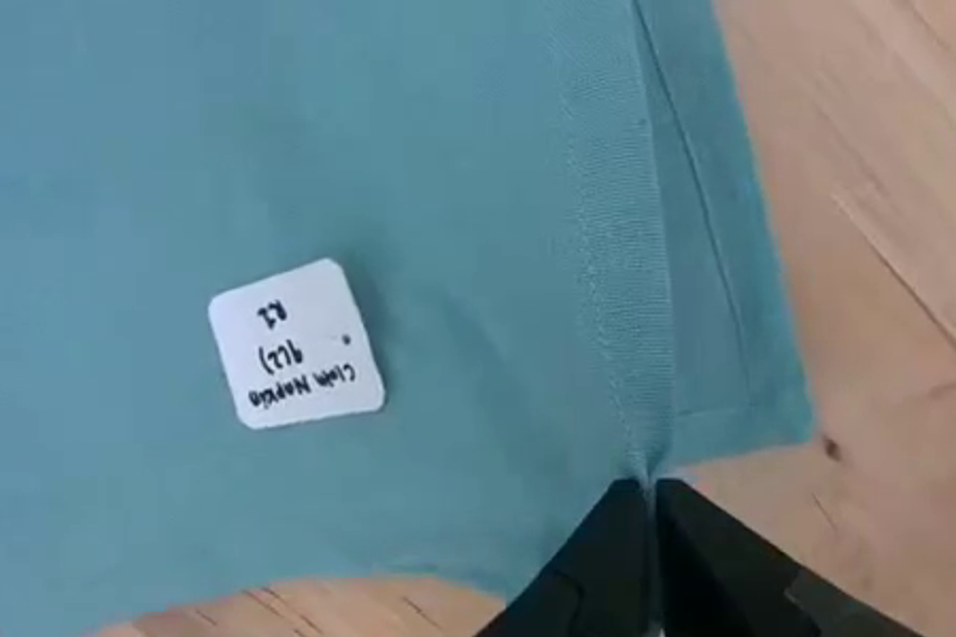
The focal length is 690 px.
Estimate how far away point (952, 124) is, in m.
0.159
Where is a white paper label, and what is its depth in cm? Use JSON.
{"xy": [292, 340], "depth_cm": 17.2}
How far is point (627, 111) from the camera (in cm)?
15.6
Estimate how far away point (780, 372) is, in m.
0.173
